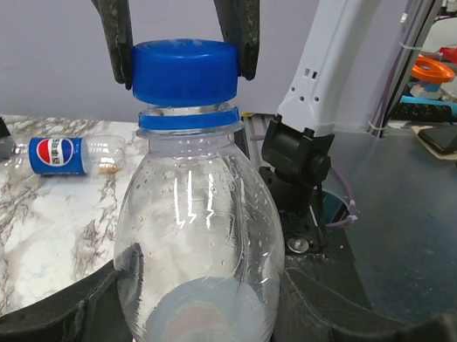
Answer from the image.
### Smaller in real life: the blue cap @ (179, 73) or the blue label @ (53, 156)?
The blue cap

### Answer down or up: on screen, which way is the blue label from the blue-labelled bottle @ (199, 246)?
Up

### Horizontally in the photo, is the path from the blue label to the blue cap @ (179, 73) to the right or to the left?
Right

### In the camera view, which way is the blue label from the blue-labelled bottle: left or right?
Left

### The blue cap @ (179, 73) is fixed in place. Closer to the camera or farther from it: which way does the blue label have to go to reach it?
Closer

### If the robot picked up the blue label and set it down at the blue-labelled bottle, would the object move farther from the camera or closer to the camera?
Closer

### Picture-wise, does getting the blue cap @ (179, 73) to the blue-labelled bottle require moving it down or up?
Down

